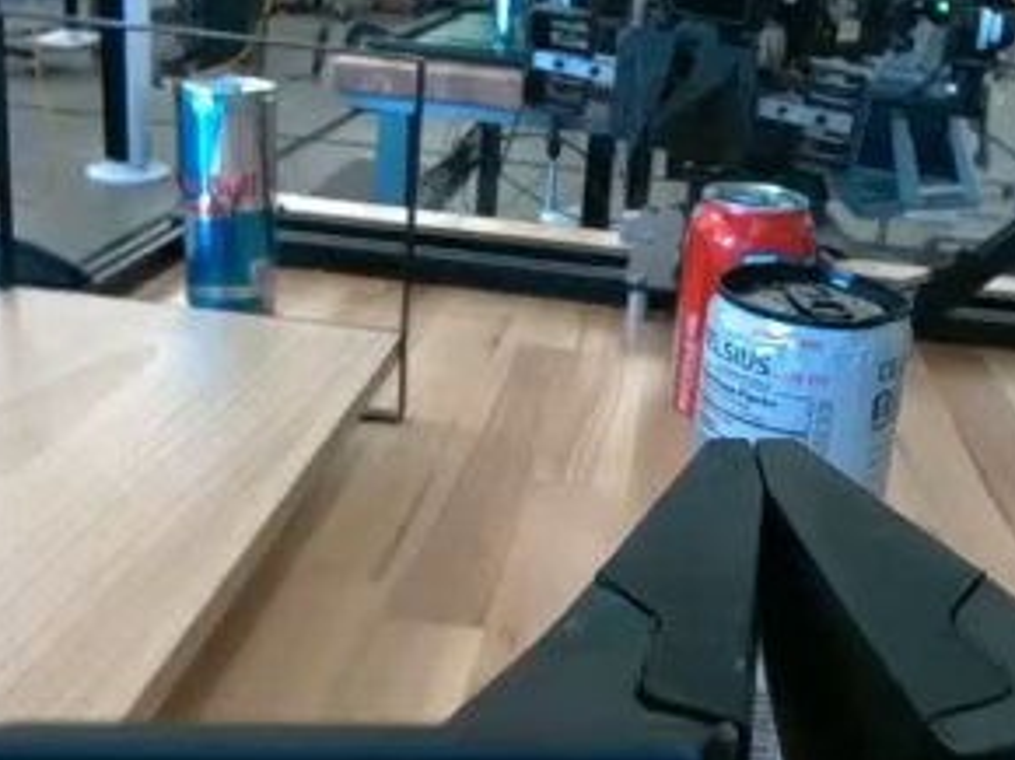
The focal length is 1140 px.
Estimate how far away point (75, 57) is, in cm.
532.1
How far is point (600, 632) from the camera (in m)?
0.068
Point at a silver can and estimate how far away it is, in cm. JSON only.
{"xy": [222, 169], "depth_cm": 65.6}
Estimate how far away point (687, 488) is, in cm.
9.2
